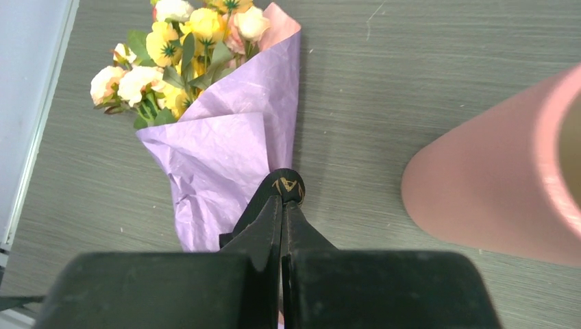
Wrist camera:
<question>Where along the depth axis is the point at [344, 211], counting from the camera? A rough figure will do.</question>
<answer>39 cm</answer>
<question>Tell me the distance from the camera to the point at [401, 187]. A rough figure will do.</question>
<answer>36 cm</answer>
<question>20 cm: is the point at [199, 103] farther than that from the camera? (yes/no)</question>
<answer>Yes</answer>
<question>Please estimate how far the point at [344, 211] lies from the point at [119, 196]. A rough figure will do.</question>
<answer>36 cm</answer>
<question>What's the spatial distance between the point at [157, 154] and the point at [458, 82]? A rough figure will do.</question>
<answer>39 cm</answer>
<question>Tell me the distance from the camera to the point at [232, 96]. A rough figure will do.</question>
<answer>34 cm</answer>
